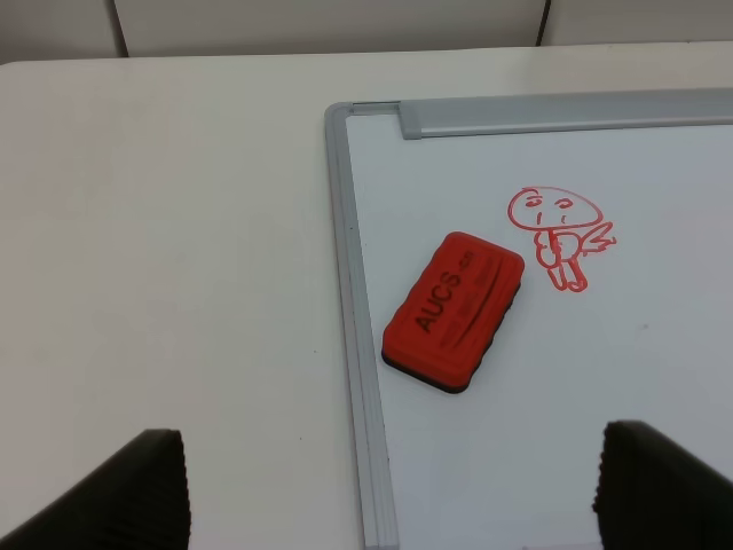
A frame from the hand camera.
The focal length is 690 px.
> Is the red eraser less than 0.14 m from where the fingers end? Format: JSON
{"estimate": false}
